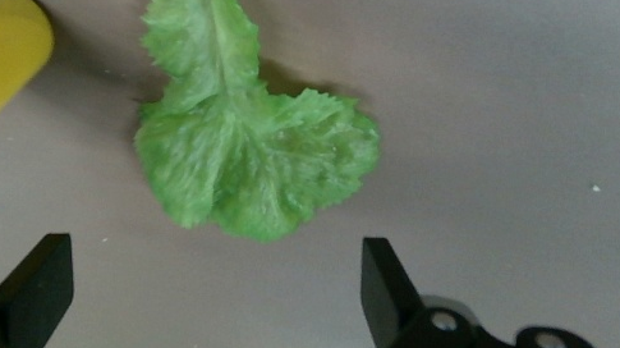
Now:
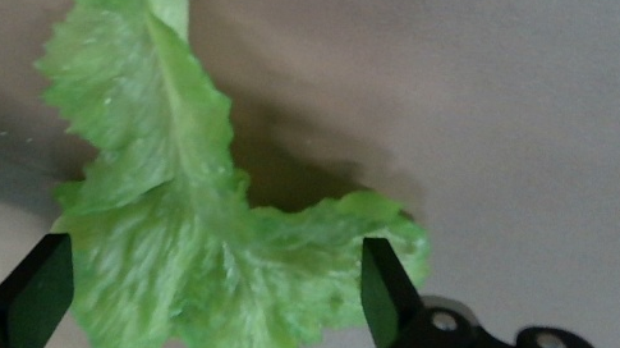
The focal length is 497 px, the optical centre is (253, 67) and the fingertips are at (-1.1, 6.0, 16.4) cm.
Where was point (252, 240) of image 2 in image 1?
[267, 131]
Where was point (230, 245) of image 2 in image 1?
[252, 140]
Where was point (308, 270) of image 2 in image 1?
[303, 154]
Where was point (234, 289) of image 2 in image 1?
[255, 172]
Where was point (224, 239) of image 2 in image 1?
[248, 136]
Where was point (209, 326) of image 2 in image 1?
[238, 202]
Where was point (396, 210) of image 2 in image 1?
[358, 110]
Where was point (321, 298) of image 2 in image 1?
[312, 176]
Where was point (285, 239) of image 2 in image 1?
[288, 130]
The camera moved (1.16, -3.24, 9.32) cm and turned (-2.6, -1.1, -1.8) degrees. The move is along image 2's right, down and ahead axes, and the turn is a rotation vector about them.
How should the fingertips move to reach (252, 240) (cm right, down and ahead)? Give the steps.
In image 1: (267, 131)
Lens distortion: small
Corrected for the turn = (267, 131) rotated by (2.6, 1.1, 1.8) degrees = (275, 109)
Shift in y = 109 − 240 = -131 px
Pixels from centre = 109 − 67 = 42 px
Depth = (focal length × move down − pixels from centre × move ahead) / shift = (497 × (-3.24) − 42 × 9.32) / (-131) = (-1610.28 − 391.44) / (-131) = -2001.72 / (-131) = 15.3 cm
Right of the camera = (x − centre x) × depth / focal length = (252 − 253) × 15.3 / 497 = 0.0 cm
Down from the camera = (y − centre y) × depth / focal length = (240 − 67) × 15.3 / 497 = 5.3 cm
Offset = (right, down, depth) − fingertips = (0.0, 5.3, 15.3) − (-1.1, 6.0, 16.4) = (1.1, -0.7, -1.1) cm
Between the fingers? yes
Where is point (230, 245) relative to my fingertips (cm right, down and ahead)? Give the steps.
In image 1: (252, 140)
Lens distortion: small
Corrected for the turn = (252, 140) rotated by (2.6, 1.1, 1.8) degrees = (260, 117)
Shift in y = 117 − 245 = -128 px
Pixels from centre = 117 − 67 = 50 px
Depth = (focal length × move down − pixels from centre × move ahead) / shift = (497 × (-3.24) − 50 × 9.32) / (-128) = (-1610.28 − 466) / (-128) = -2076.28 / (-128) = 16.2 cm
Right of the camera = (x − centre x) × depth / focal length = (230 − 253) × 16.2 / 497 = -0.7 cm
Down from the camera = (y − centre y) × depth / focal length = (245 − 67) × 16.2 / 497 = 5.8 cm
Offset = (right, down, depth) − fingertips = (-0.7, 5.8, 16.2) − (-1.1, 6.0, 16.4) = (0.4, -0.2, -0.2) cm
Between the fingers? yes
